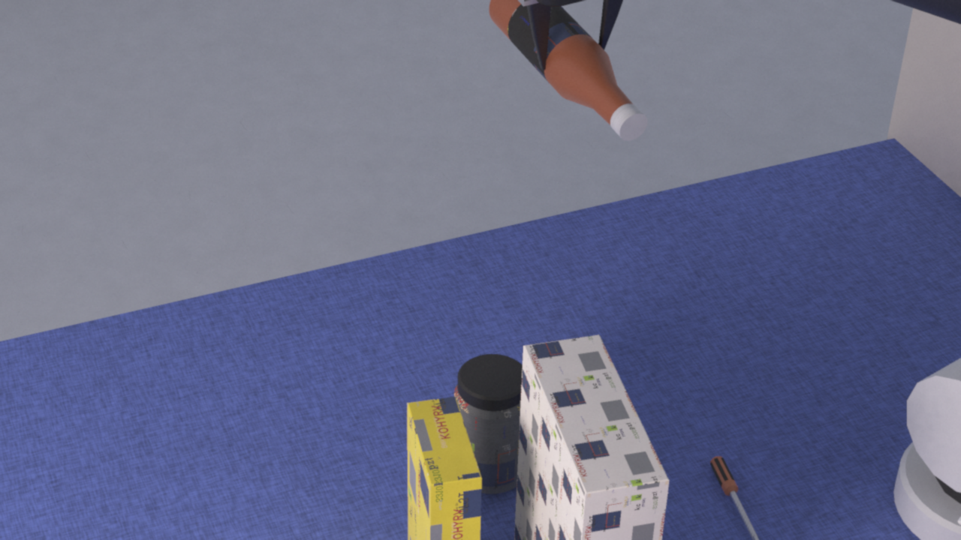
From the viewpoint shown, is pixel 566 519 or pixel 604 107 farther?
pixel 604 107

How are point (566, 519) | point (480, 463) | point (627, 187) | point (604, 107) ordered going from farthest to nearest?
point (627, 187) → point (604, 107) → point (480, 463) → point (566, 519)

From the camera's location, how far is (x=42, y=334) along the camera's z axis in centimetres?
151.8

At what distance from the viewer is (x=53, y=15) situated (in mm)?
3747

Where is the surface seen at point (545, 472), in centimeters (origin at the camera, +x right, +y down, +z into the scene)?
(4.7, 14.5, 118.3)

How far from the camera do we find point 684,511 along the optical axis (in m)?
1.354

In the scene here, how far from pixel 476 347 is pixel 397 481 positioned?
18.7 centimetres

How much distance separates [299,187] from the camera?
321.5cm

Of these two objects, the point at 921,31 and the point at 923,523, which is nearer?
the point at 923,523

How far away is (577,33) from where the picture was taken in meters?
1.582

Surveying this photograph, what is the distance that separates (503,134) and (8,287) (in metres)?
1.038

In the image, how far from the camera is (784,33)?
3751 mm

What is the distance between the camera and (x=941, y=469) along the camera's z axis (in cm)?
129.7

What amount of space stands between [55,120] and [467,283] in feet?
6.632

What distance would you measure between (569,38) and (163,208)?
5.650 feet

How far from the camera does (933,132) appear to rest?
174.8cm

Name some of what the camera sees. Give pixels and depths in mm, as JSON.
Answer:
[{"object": "screwdriver", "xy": [730, 490], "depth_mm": 1361}, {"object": "jar", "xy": [492, 417], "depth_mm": 1308}]

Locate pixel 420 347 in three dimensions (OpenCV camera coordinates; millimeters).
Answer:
(-55, 71, 1514)
